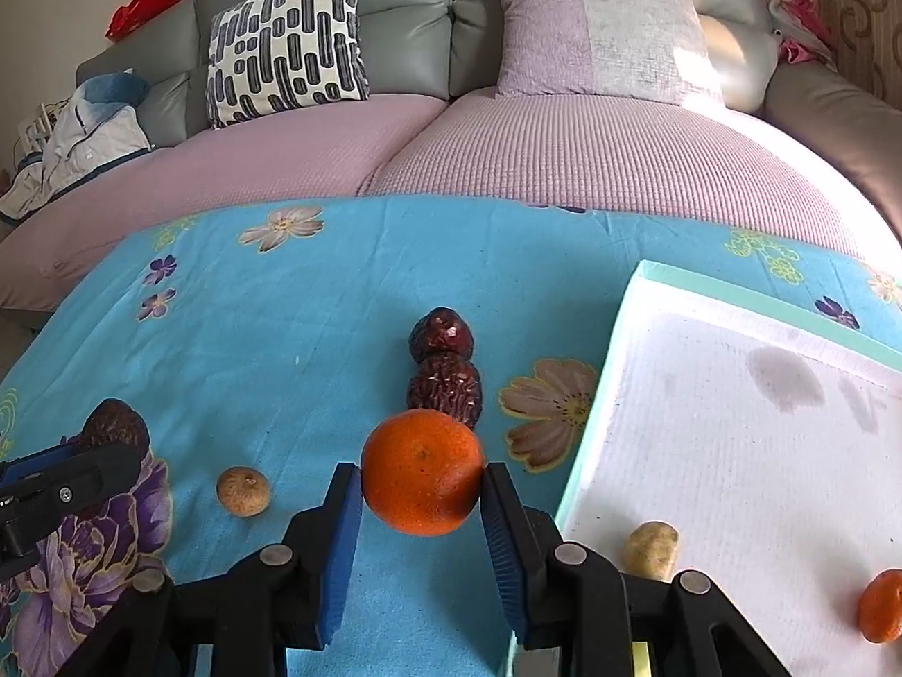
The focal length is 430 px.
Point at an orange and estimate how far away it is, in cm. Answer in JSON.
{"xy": [420, 460], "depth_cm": 11.4}
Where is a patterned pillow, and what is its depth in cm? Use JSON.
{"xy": [285, 50], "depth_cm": 65.6}
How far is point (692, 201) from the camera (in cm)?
33.4
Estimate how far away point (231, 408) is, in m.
0.24
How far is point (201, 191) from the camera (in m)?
0.53
